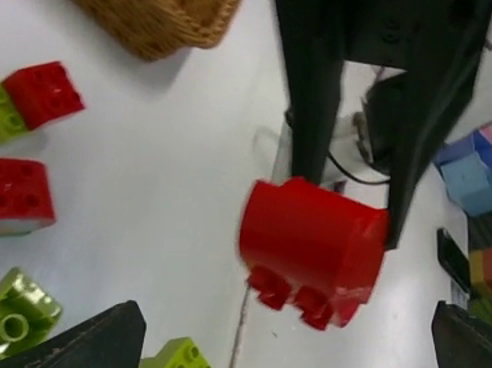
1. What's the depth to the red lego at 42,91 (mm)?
Estimated at 298 mm.
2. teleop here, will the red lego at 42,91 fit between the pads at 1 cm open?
no
